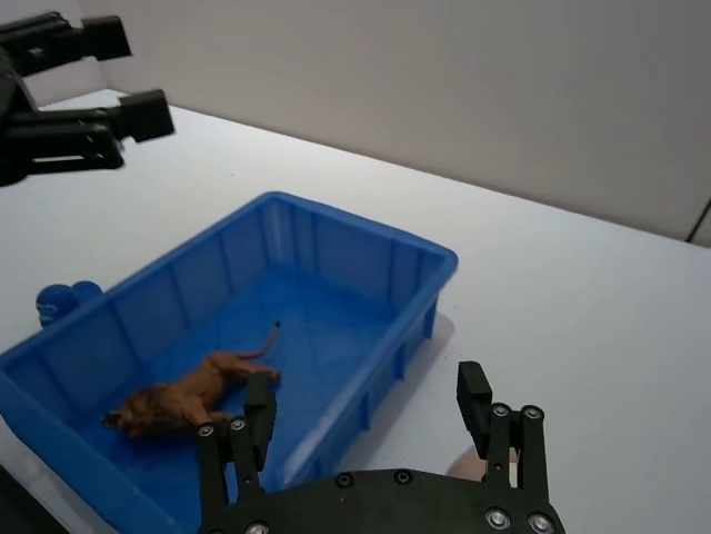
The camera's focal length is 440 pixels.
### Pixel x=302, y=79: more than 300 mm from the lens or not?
Yes

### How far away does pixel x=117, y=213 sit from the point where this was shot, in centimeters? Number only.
48.8

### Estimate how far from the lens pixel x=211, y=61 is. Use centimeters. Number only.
65.3

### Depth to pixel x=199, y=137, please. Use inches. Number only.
25.1

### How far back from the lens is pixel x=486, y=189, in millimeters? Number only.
522

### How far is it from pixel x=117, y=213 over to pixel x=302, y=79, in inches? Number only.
11.5

